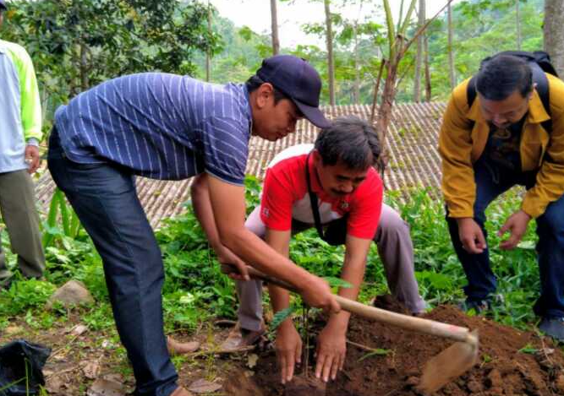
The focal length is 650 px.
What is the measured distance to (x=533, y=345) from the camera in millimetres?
3246

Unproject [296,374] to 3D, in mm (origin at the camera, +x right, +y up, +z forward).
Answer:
(65, -805, 2935)

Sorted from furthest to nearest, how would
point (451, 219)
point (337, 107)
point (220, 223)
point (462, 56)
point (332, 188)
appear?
1. point (462, 56)
2. point (337, 107)
3. point (451, 219)
4. point (332, 188)
5. point (220, 223)

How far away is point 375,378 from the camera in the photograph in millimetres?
2987

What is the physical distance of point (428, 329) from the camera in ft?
8.07

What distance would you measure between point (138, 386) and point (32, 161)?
7.33 ft

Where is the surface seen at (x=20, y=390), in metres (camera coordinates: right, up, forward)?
(-1.13, -0.83, 2.76)

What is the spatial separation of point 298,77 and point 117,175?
2.64 feet

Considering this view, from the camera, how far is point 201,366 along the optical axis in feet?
10.4

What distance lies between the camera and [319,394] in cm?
275

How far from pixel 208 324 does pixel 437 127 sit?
9.83 meters

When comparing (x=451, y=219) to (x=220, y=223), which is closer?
(x=220, y=223)

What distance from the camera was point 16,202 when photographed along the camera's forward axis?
420 centimetres

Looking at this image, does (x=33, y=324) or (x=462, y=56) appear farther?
(x=462, y=56)

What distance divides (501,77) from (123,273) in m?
1.83

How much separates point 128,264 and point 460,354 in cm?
134

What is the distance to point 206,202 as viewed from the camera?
301cm

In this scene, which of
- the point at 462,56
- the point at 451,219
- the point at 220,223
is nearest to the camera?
the point at 220,223

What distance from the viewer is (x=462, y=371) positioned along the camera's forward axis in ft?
8.54

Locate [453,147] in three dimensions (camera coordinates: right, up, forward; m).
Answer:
(0.91, 0.27, 3.46)

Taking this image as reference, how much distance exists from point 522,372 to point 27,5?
884 cm

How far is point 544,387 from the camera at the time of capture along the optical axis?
286cm

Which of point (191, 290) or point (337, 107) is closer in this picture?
point (191, 290)
